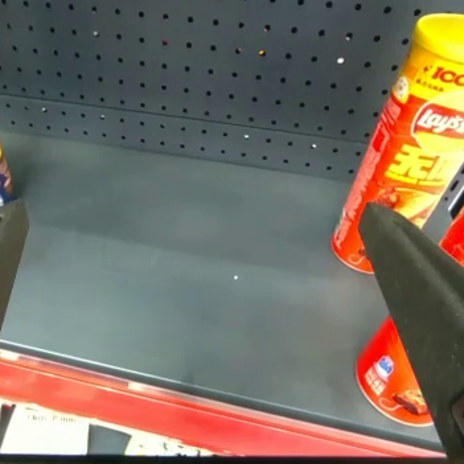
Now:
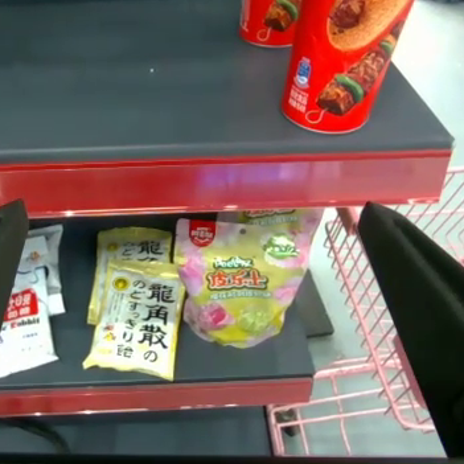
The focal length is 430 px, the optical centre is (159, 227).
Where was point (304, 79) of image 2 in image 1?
[385, 373]
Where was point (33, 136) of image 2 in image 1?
[109, 343]
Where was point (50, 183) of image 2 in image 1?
[115, 396]
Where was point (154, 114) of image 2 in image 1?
[227, 341]
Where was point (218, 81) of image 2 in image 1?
[299, 308]
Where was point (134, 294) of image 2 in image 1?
hidden
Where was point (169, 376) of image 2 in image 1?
out of view
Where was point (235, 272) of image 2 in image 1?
hidden
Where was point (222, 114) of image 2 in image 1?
[294, 360]
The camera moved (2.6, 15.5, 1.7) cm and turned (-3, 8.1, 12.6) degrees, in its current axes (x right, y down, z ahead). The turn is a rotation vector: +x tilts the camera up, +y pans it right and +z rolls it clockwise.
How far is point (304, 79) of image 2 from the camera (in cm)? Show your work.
Same point in image 1: (385, 373)
Lens distortion: small
With the camera's turn undone = (385, 373) rotated by (3, -8.1, -12.6) degrees = (332, 298)
Shift in y = 298 - 79 = 219 px
Pixels from centre = 298 - 227 = 71 px
Depth = (focal length * move down - pixels from centre * move ahead) / shift = (430 * 15.5 - 71 * 1.7) / 219 = (6665 - 120.7) / 219 = 6544.3 / 219 = 29.9 cm
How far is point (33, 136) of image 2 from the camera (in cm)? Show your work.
Same point in image 1: (109, 343)
Lens distortion: small
With the camera's turn undone = (109, 343) rotated by (3, -8.1, -12.6) degrees = (72, 336)
Shift in y = 336 - 136 = 200 px
Pixels from centre = 336 - 227 = 109 px
Depth = (focal length * move down - pixels from centre * move ahead) / shift = (430 * 15.5 - 109 * 1.7) / 200 = (6665 - 185.3) / 200 = 6479.7 / 200 = 32.4 cm
